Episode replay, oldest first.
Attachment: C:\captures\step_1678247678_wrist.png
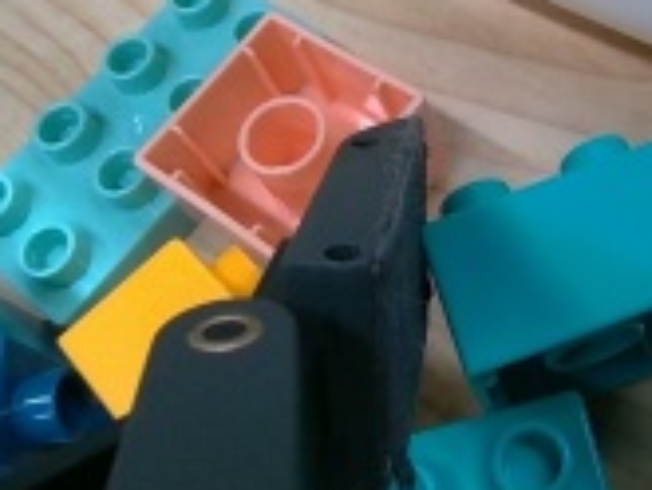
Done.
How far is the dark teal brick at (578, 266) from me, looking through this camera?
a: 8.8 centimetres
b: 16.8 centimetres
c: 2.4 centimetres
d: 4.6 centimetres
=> a
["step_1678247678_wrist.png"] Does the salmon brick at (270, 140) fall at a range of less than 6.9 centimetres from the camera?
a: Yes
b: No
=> b
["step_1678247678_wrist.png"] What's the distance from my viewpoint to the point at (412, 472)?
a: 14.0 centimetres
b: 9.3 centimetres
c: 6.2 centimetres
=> b
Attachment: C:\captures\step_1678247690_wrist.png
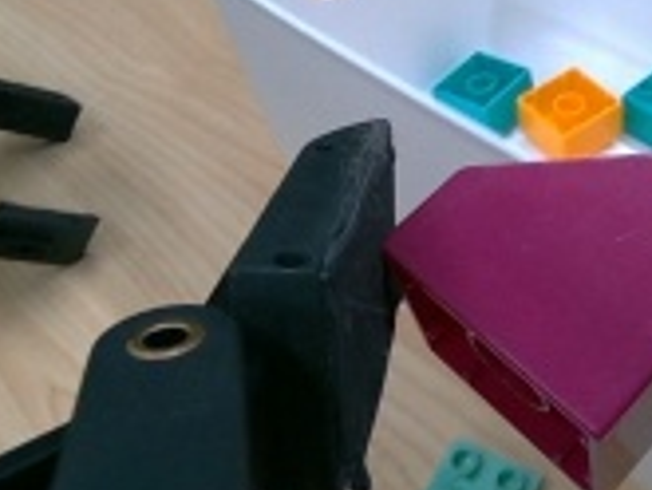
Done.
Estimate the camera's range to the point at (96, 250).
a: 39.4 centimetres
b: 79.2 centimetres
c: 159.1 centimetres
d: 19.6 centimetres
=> a
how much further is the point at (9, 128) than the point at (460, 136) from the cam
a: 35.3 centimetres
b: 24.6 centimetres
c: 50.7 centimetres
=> b
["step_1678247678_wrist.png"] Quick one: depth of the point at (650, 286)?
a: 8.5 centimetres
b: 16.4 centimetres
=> a
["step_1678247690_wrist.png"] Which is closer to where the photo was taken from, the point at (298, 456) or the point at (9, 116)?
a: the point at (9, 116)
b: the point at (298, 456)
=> b
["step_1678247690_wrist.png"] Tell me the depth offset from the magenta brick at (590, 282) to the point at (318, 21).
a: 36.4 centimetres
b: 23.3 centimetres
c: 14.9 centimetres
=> b
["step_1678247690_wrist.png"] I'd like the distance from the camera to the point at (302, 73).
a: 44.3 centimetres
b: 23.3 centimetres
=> b
